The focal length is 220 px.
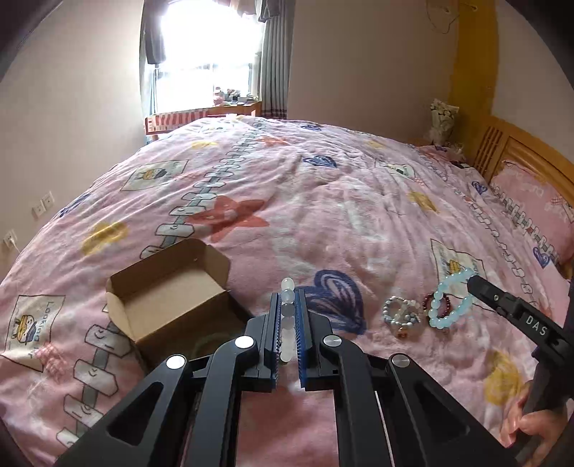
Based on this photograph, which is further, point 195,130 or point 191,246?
point 195,130

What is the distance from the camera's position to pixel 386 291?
13.50 inches

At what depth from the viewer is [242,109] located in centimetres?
170.8

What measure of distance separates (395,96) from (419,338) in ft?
6.50

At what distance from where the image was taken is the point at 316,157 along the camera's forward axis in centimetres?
77.5

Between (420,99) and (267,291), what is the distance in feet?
6.93

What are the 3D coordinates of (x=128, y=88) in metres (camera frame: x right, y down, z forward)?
(-1.364, -1.375, 1.166)

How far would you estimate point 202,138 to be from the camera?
0.85 metres

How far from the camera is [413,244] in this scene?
1.412ft

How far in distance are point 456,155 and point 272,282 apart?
1.66 m

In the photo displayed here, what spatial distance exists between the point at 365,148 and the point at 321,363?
109.1 centimetres

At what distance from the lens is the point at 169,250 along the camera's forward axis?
1.052ft

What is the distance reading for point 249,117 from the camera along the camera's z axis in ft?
3.79

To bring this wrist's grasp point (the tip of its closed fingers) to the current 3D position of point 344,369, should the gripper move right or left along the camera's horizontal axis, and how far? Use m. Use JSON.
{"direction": "right", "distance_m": 0.020}

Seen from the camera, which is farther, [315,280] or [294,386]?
[315,280]

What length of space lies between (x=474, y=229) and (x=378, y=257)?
45.2 centimetres

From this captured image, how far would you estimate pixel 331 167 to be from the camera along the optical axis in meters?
0.71

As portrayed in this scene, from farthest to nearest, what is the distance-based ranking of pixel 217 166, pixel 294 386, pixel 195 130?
1. pixel 195 130
2. pixel 217 166
3. pixel 294 386

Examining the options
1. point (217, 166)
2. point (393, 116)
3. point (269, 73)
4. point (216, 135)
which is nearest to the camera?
point (217, 166)

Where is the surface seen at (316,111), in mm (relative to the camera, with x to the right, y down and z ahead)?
(270, -1182, 1661)

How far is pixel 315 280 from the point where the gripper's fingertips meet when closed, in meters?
0.22

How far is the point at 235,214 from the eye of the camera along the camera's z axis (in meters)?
0.45

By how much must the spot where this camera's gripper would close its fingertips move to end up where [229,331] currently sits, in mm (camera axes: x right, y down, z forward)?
(-72, 73, 133)

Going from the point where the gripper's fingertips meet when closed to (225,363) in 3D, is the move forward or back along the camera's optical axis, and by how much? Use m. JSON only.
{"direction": "back", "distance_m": 0.064}

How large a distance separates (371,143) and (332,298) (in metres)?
1.04

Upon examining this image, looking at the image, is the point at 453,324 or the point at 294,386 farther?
the point at 453,324

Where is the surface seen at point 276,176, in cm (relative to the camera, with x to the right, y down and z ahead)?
(-2.7, -19.9, 60.2)
